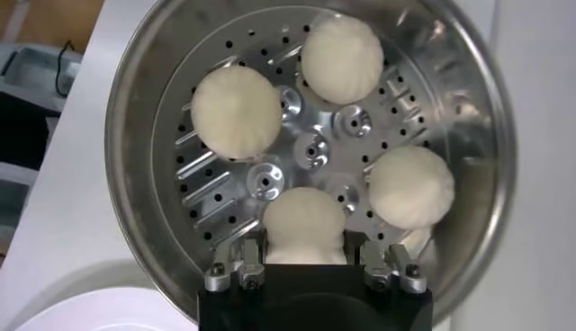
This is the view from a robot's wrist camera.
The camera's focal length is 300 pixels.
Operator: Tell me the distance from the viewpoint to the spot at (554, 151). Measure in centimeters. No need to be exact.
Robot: 47cm
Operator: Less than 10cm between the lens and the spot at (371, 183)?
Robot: no
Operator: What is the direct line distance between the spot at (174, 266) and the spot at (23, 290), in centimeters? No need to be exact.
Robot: 30cm
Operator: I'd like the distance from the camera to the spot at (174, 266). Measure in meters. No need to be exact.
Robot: 0.20m
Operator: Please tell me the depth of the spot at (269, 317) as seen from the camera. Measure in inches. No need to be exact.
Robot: 5in
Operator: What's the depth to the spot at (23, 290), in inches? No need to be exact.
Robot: 14in
